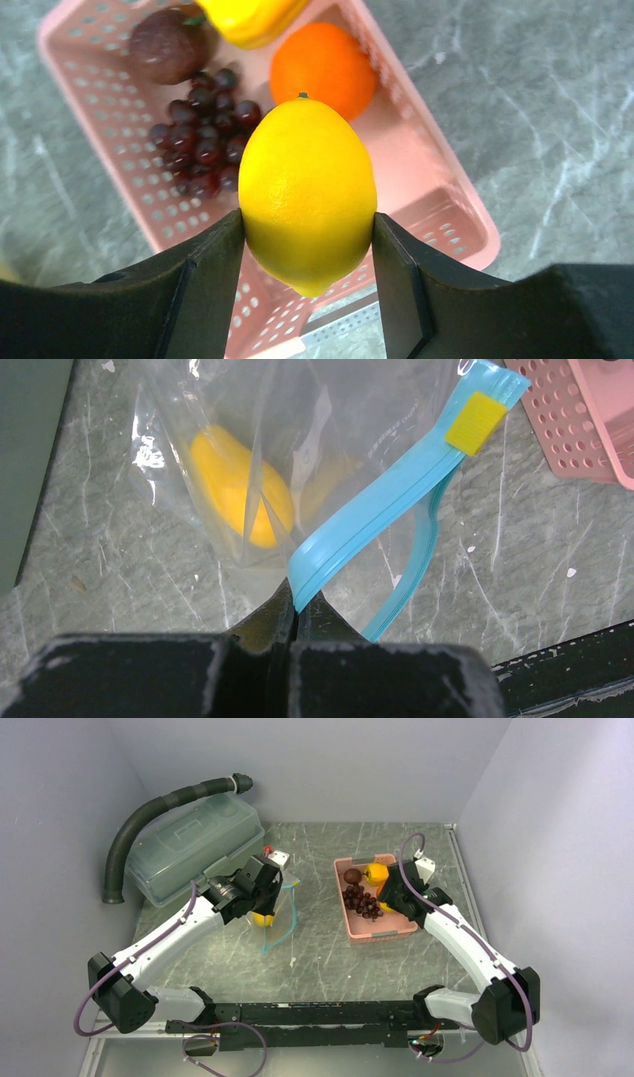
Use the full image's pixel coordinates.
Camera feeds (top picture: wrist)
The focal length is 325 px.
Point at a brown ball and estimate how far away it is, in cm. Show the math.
Position in the image: (168, 48)
Endpoints: (131, 63), (204, 31)
Size in pixels = sqrt((204 - 131)^2 + (63 - 31)^2) = 80 px
Actual size: about 6.4 cm
Depth = focal length * actual size / size in pixels = 325 * 6.4 / 80 = 26.0 cm
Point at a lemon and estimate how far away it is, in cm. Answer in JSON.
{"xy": [307, 179], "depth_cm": 12.0}
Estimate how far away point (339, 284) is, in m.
0.26
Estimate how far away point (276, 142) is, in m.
0.13
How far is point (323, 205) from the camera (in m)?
0.12
